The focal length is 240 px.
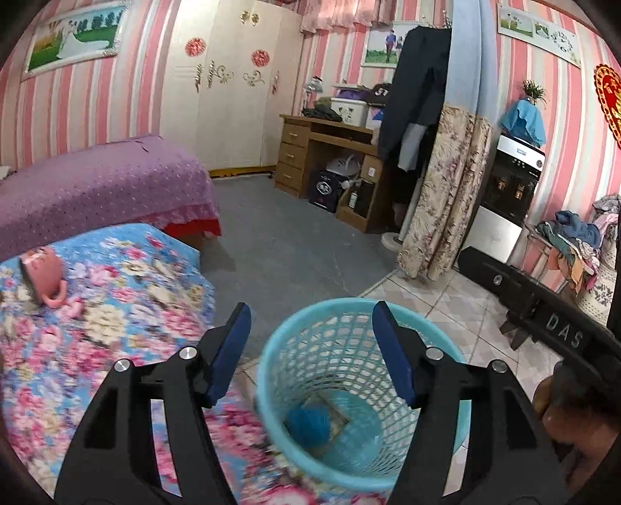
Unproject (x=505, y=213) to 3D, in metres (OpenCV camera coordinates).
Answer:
(1.256, -0.221, 1.154)

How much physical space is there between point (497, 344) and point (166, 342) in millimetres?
1368

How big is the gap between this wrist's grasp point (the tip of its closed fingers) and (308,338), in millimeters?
186

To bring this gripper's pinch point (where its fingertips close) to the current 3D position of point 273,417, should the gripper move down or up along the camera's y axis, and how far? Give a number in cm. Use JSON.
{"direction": "down", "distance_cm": 10.7}

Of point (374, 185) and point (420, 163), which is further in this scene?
point (374, 185)

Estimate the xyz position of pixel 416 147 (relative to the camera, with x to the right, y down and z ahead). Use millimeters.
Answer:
(602, -564, 1183)

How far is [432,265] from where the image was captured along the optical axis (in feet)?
3.954

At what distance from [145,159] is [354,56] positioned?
2154mm

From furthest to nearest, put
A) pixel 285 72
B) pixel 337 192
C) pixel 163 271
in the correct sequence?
pixel 285 72 → pixel 337 192 → pixel 163 271

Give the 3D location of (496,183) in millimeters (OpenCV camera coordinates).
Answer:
(1192, -411, 1153)

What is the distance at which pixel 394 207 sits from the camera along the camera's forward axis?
5.593 feet

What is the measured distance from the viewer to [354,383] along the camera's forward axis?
0.382 m

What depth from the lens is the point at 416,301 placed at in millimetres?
1123

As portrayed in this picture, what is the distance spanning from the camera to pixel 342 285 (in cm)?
115.4

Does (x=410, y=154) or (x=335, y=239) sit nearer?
(x=410, y=154)

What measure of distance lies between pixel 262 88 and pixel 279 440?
110.45 inches

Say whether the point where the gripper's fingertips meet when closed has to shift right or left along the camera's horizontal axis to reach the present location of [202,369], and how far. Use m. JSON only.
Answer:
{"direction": "left", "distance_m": 0.036}

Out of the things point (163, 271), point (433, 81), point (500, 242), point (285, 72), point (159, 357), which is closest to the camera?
point (159, 357)

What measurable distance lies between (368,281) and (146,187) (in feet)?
3.716

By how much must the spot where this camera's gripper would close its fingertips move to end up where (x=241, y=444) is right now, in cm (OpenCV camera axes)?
(-5.7, 12.8, 1.2)

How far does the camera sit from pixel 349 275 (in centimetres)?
123.7

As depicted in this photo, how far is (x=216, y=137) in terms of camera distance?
2.118 m

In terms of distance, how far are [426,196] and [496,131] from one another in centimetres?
75.7

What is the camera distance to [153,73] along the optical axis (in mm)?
1668

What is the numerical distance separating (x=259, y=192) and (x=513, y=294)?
217.8 centimetres

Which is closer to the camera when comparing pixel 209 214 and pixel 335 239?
pixel 209 214

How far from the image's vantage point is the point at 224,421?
15.6cm
